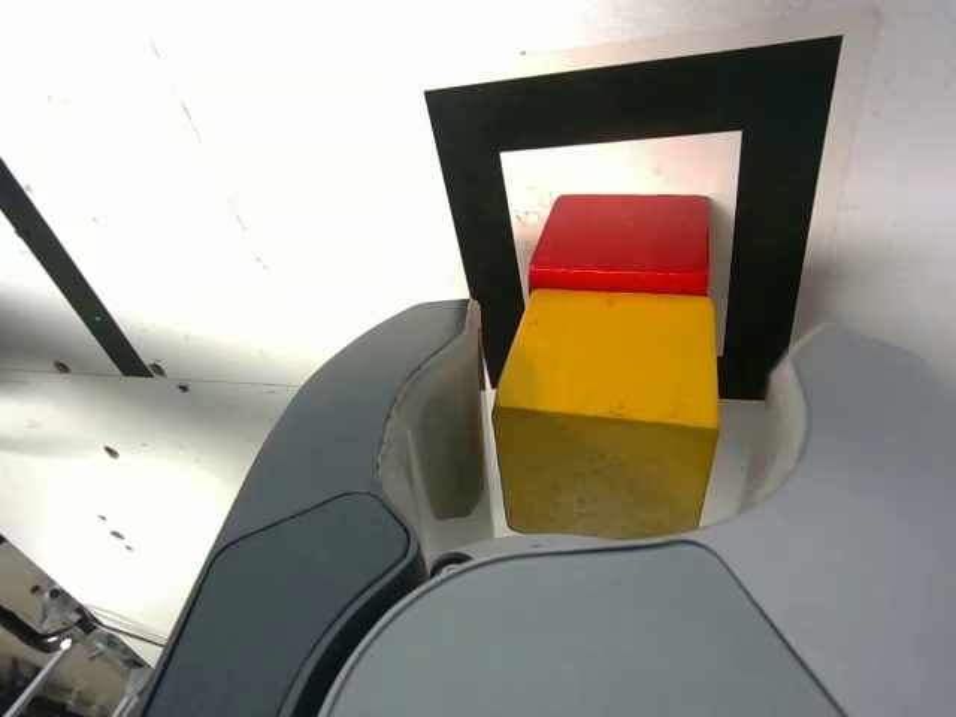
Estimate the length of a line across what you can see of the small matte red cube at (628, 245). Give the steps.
True span ≈ 4.0 cm
Edge pixels: (537, 245), (707, 245)
Span in pixels = 707 - 537 = 170 px
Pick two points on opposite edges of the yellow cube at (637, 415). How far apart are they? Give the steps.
True span ≈ 4.0 cm
Edge pixels: (495, 410), (717, 419)
Span in pixels = √((717 - 495)² + (419 - 410)²) = 222 px
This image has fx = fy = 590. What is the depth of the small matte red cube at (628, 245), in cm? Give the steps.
Depth = focal length · true span / span in pixels = 590 · 4.0 / 170 = 13.9 cm
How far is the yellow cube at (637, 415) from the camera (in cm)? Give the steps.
Depth = focal length · true span / span in pixels = 590 · 4.0 / 222 = 10.6 cm
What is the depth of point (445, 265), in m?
0.190
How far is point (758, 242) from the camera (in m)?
0.157
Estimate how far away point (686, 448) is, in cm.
10.6
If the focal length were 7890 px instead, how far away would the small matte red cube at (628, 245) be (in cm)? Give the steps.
Depth = focal length · true span / span in pixels = 7890 · 4.0 / 170 = 185.6 cm
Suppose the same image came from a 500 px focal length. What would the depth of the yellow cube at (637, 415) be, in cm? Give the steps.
Depth = focal length · true span / span in pixels = 500 · 4.0 / 222 = 9.0 cm
